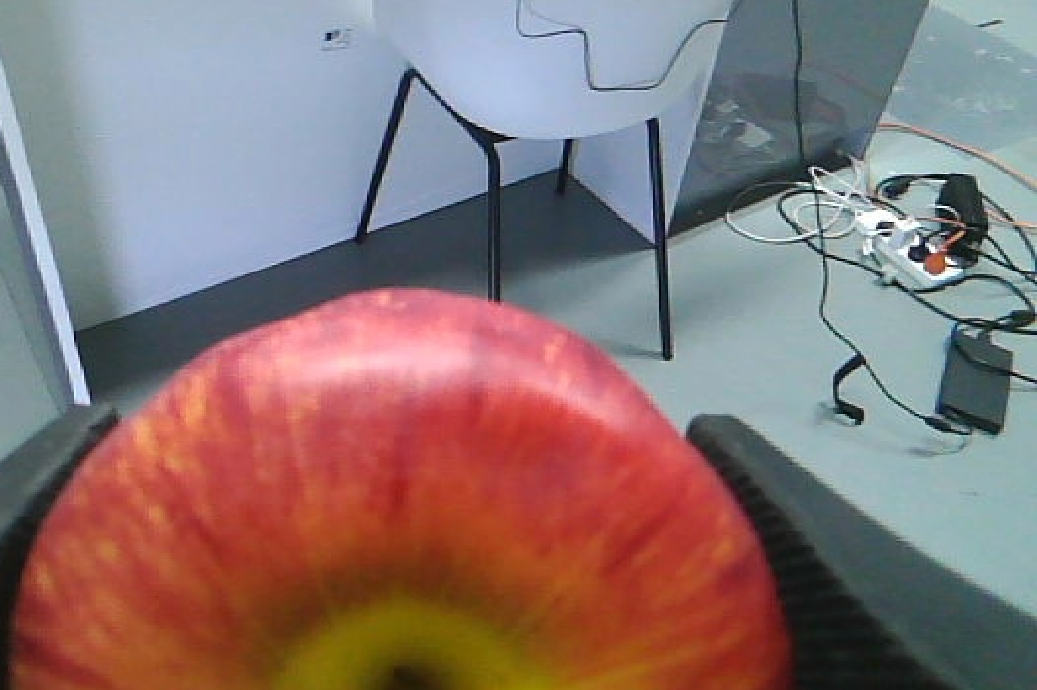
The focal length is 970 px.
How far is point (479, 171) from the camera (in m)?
2.04
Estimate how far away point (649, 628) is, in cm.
8.3
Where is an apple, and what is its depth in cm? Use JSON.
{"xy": [400, 467], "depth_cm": 8.5}
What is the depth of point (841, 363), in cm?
175.5
